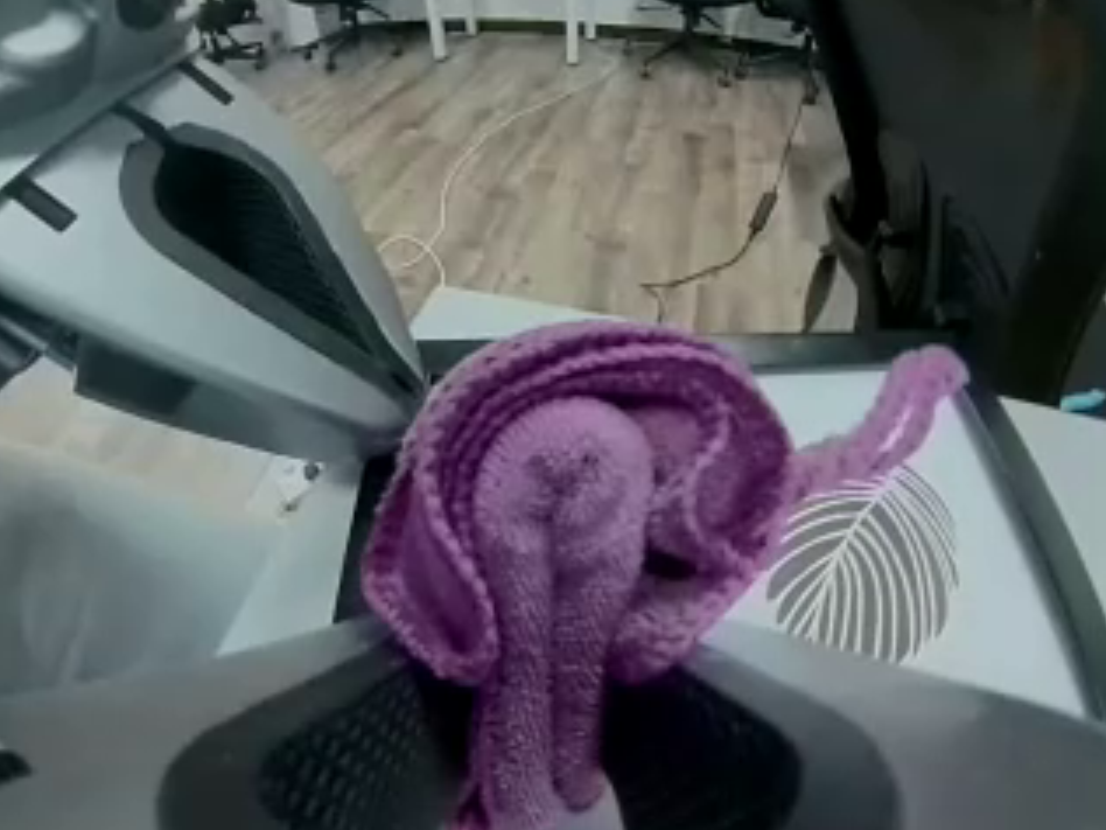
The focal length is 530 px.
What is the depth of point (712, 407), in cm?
8.4
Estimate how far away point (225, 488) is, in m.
1.003
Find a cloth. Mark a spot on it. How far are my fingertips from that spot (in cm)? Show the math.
Where the fingertips would meet: at (503, 603), depth ≈ 10.7 cm
Cloth: at (575, 509), depth ≈ 7.9 cm
Forward = object depth − fingertip depth = 7.9 − 10.7 = -2.8 cm
Right of the fingertips ≈ 1.3 cm
Down from the fingertips ≈ -2.9 cm
Straight-line distance = √(forward² + right² + down²) = √((-2.8)² + 1.3² + (-2.9)²) = 4.2 cm
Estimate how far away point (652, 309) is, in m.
1.318
